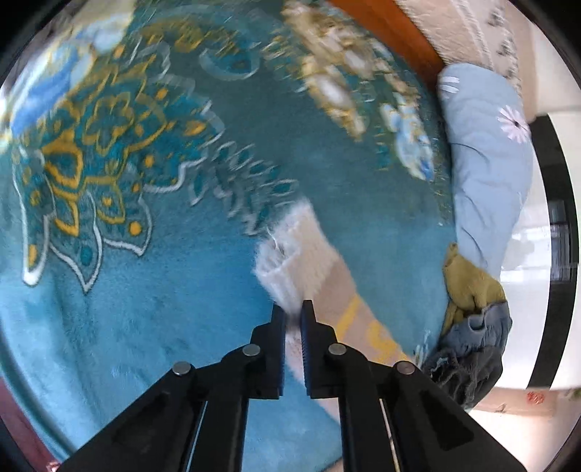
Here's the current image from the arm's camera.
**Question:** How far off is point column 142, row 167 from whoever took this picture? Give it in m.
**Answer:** ~0.104 meters

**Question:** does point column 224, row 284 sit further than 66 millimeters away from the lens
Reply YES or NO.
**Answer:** YES

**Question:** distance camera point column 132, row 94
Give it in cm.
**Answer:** ~9.4 centimeters

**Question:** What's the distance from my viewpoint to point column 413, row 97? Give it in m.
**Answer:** ~0.403 meters

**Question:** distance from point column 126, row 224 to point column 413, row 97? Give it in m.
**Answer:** ~0.624 meters

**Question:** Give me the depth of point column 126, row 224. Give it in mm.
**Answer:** ~100 millimeters

